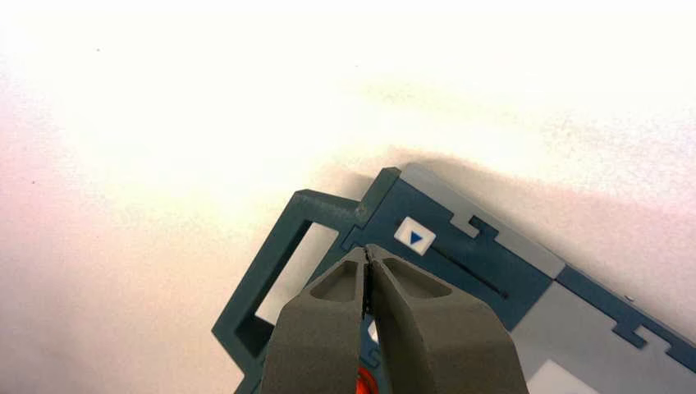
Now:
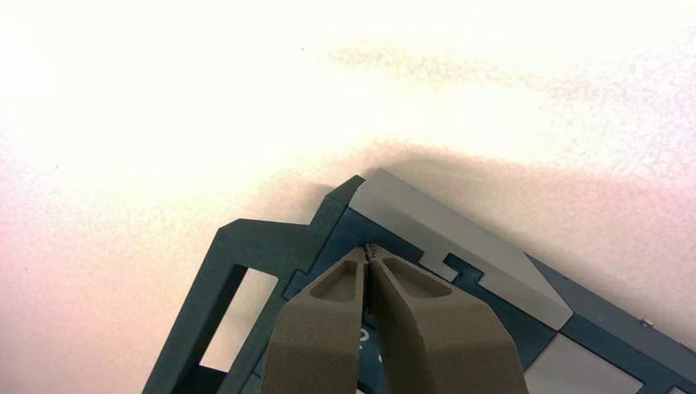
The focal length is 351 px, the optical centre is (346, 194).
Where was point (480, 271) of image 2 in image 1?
[496, 230]
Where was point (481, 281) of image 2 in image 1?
[496, 238]
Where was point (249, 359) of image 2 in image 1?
hidden
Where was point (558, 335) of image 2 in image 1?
[554, 282]
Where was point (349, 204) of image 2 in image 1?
[399, 176]
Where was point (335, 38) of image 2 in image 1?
[383, 59]
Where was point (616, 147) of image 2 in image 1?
[606, 156]
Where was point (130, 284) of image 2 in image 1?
[187, 254]
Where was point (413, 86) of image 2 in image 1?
[444, 100]
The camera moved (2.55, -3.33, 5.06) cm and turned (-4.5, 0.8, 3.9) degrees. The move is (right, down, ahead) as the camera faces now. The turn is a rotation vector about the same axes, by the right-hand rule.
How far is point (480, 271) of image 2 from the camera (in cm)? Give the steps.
In image 1: (496, 230)
Lens distortion: small
With the camera's turn undone = (496, 230) rotated by (4.5, -0.8, -3.9) degrees = (491, 192)
Shift in y = 192 - 271 = -79 px
Pixels from centre = 192 - 194 = -2 px
Depth = (focal length * move down - pixels from centre * move ahead) / shift = (351 * (-3.33) - (-2) * 5.06) / (-79) = (-1168.83 - (-10.12)) / (-79) = -1158.71 / (-79) = 14.7 cm
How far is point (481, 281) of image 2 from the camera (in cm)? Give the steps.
In image 1: (496, 238)
Lens distortion: small
With the camera's turn undone = (496, 238) rotated by (4.5, -0.8, -3.9) degrees = (491, 200)
Shift in y = 200 - 281 = -81 px
Pixels from centre = 200 - 194 = 6 px
Depth = (focal length * move down - pixels from centre * move ahead) / shift = (351 * (-3.33) - 6 * 5.06) / (-81) = (-1168.83 - 30.36) / (-81) = -1199.19 / (-81) = 14.8 cm
